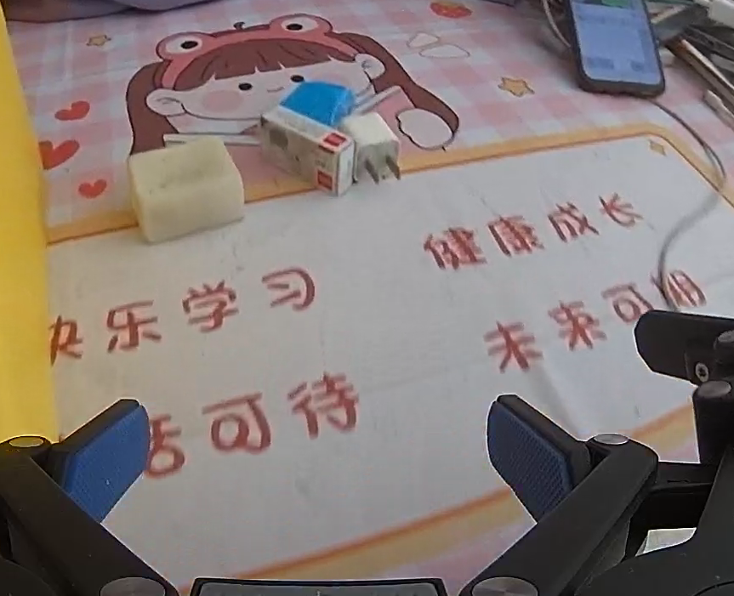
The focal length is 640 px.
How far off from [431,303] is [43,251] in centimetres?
19.2

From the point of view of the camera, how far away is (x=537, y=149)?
15.20 inches

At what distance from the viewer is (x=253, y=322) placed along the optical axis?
0.278m

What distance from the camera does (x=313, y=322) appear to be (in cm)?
28.2

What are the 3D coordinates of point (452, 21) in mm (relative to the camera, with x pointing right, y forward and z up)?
(75, 503, 234)

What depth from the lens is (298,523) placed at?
0.220 m

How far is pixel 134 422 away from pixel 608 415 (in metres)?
0.204

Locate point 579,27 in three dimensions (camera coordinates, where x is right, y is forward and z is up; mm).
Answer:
(170, 446, 208)

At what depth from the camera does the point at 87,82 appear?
40.7cm

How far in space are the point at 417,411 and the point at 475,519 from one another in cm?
5.2

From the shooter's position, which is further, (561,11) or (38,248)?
(561,11)

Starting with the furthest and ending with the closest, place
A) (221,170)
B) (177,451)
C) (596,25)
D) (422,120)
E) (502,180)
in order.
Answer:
(596,25) > (422,120) > (502,180) > (221,170) > (177,451)

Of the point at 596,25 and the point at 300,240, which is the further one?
the point at 596,25

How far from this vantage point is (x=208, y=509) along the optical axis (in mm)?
220

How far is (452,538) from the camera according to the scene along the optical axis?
0.725ft

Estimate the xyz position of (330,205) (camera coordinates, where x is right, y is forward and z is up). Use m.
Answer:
(-0.019, 0.334, 0.049)

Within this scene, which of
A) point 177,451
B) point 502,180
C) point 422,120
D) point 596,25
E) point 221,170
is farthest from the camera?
point 596,25

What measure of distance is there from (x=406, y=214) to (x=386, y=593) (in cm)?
28.3

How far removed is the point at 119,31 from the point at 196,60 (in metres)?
0.093

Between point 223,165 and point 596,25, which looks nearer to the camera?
point 223,165

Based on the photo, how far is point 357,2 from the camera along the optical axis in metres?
0.520

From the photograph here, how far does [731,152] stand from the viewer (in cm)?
41.2

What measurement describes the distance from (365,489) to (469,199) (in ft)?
0.592
